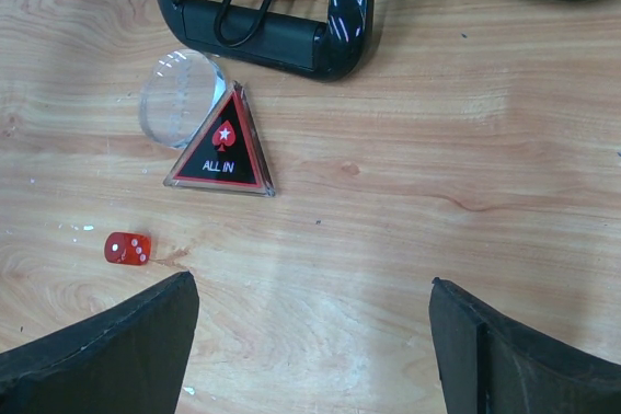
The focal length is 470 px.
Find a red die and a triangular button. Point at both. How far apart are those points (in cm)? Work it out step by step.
Red die: at (127, 250), depth ≈ 25.6 cm
Triangular button: at (220, 164), depth ≈ 24.9 cm
Difference in the image plane ≈ 7.0 cm
Depth difference = 25.6 − 24.9 = 0.7 cm
Distance = √(difference in the image plane² + depth difference²) = √(7.0² + 0.7²) = 7.0 cm
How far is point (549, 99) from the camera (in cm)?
19.4
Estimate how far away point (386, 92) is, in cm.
22.5
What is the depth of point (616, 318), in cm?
17.2
